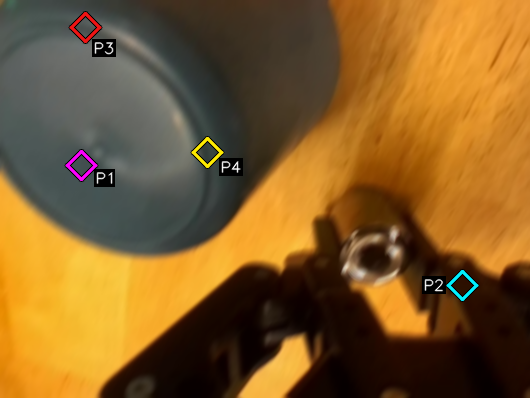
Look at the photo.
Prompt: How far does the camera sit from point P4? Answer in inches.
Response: 3 inches

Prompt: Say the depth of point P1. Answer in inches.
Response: 3 inches

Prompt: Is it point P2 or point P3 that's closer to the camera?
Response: point P3

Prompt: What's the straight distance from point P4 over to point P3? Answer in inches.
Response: 1 inch

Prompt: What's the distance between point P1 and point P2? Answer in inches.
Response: 4 inches

